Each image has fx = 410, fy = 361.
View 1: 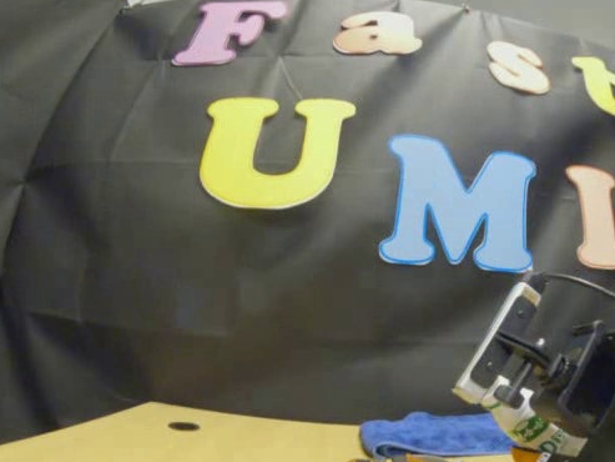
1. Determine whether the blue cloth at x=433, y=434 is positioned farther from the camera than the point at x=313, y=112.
no
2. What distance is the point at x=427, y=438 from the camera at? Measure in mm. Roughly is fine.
around 551 millimetres
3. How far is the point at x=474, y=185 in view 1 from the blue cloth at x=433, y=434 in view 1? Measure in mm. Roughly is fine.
around 604 millimetres
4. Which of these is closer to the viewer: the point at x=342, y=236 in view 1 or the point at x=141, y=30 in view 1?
the point at x=342, y=236 in view 1
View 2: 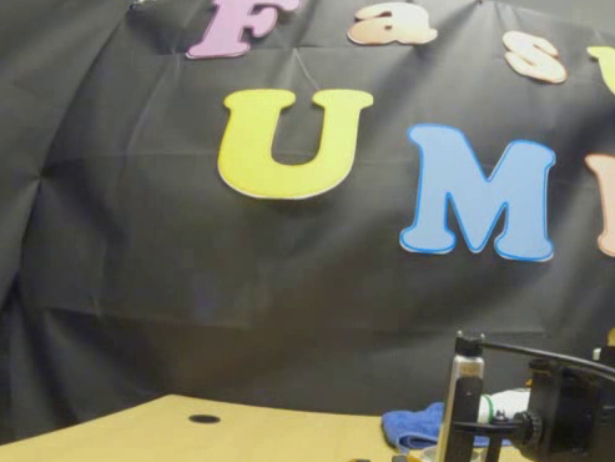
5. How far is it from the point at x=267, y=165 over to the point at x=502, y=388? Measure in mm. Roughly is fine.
around 723 millimetres
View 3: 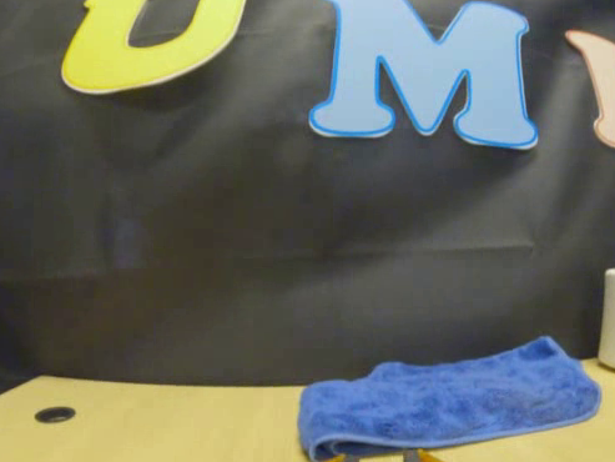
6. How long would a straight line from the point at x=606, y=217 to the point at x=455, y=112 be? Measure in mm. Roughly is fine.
around 319 millimetres
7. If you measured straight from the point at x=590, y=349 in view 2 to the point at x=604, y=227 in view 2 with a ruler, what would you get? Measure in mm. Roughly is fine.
around 337 millimetres
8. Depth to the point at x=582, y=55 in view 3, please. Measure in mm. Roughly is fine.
around 565 millimetres
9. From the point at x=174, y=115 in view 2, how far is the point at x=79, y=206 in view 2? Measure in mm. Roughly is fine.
around 320 millimetres
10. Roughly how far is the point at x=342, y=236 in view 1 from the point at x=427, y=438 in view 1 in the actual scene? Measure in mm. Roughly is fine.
around 466 millimetres
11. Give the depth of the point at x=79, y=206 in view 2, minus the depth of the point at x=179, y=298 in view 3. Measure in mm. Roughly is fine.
303 millimetres
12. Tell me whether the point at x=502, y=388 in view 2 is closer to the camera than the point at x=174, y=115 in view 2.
yes
